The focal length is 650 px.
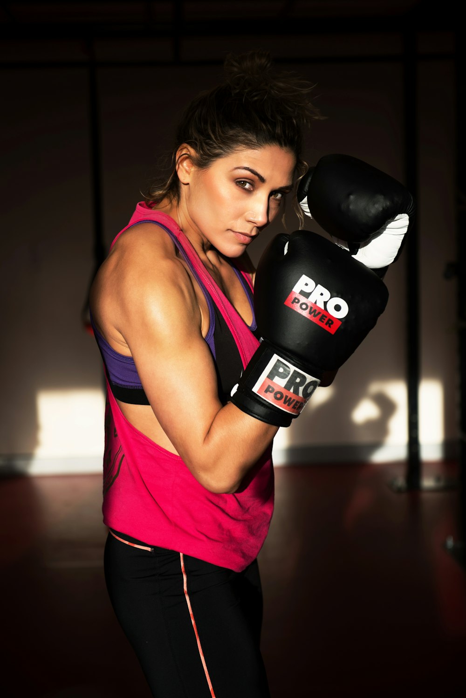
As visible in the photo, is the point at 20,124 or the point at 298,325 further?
the point at 20,124

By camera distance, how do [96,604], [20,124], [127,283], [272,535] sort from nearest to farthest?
[127,283], [96,604], [272,535], [20,124]

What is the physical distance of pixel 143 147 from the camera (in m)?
4.46

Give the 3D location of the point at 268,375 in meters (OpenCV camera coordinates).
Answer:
(0.06, 0.04, 1.05)

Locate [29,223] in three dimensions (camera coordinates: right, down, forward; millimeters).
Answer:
(-1399, -860, 4480)

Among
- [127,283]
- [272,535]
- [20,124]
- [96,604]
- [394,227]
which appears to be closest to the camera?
[127,283]

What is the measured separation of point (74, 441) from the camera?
461 centimetres

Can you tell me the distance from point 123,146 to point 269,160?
3.60m

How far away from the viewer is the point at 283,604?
9.07 ft

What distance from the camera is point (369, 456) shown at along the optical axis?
475 centimetres

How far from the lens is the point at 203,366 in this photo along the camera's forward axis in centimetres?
101

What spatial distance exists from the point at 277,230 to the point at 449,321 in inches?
55.7

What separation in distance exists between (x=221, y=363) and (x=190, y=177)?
1.16 feet

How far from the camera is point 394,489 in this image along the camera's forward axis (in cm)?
411

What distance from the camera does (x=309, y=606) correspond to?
2.74 m

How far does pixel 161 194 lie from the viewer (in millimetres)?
1301

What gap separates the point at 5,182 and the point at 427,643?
375 centimetres

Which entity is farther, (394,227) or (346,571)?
(346,571)

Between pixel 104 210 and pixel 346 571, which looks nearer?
pixel 346 571

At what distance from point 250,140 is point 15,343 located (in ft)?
12.5

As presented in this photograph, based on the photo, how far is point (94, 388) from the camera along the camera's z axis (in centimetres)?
460

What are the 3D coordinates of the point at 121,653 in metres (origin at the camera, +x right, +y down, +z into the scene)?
(-0.42, 1.13, 2.42)

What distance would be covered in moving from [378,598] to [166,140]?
3115mm
